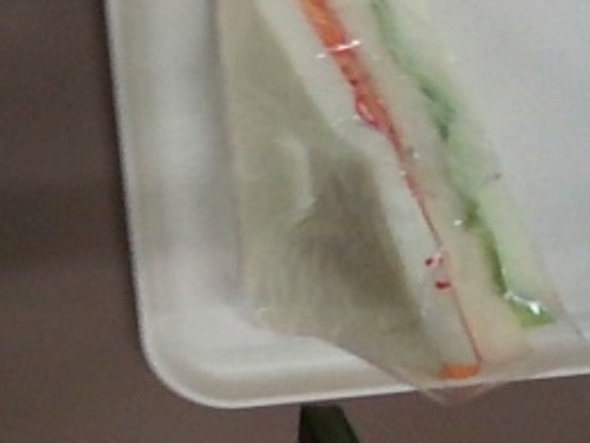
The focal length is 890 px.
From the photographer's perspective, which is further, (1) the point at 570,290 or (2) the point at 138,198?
(1) the point at 570,290

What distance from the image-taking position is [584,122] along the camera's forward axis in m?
0.323

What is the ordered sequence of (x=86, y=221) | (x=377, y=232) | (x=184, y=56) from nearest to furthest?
(x=377, y=232)
(x=184, y=56)
(x=86, y=221)

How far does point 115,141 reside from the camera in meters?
0.301

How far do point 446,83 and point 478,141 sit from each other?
21mm

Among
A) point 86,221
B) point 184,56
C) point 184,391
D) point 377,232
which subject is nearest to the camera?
point 377,232

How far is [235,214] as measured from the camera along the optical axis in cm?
31.7

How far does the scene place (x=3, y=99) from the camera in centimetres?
28.8

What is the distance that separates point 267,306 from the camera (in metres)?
0.327

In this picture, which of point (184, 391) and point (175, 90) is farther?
point (184, 391)

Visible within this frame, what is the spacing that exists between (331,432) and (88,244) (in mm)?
194

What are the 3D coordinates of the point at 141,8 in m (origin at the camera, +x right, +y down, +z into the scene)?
(-0.050, -0.069, 0.280)

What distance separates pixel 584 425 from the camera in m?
0.385

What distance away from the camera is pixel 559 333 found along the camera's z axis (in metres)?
0.358

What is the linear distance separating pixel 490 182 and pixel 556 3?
68mm

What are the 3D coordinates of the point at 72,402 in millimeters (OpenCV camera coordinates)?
(-86, 70, 345)

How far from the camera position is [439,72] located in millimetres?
298

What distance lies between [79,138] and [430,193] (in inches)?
4.67

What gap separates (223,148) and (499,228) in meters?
0.094

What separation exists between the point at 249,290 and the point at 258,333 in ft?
0.064

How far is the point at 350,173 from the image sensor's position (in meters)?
0.280

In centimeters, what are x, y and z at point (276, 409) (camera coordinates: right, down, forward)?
(-0.8, 7.3, 36.1)

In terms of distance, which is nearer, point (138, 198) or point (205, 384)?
point (138, 198)
